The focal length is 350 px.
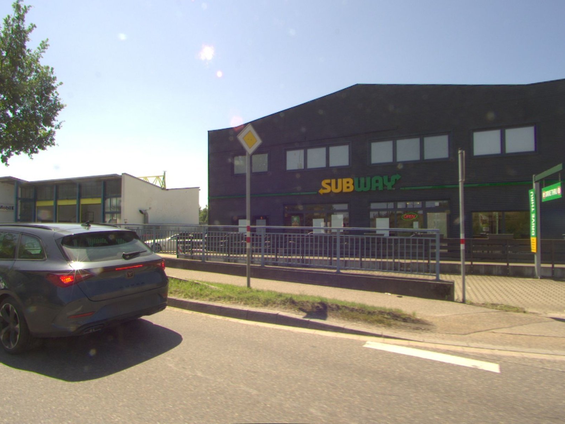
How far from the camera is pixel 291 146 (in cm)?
1874

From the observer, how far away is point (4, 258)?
4095 mm

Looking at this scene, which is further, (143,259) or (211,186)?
(211,186)

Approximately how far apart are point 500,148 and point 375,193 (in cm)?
539

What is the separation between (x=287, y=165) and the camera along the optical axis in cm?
1894

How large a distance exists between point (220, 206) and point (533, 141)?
15325 mm

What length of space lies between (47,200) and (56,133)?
24.8 metres

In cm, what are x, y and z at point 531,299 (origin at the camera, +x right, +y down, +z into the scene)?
(606, 205, 863)

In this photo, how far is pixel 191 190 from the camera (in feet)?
124

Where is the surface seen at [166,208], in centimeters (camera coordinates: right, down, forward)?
(-1150, -27, 3384)

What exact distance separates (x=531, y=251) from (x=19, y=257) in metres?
14.1

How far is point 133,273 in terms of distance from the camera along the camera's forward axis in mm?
4107

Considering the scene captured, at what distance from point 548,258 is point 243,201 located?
13.8 meters

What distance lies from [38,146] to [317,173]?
12224 mm

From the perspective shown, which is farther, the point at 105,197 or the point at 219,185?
the point at 105,197

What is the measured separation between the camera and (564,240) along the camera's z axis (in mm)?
14077

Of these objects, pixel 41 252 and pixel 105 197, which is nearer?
pixel 41 252

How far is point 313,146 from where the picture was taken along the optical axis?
1831 cm

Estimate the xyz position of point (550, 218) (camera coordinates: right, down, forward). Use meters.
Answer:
(10.70, 0.24, 14.28)

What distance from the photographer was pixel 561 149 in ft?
46.7

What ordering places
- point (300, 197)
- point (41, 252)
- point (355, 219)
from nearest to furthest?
point (41, 252) → point (355, 219) → point (300, 197)

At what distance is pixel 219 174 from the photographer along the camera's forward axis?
2045 centimetres

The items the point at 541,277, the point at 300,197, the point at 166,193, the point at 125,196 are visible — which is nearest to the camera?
the point at 541,277
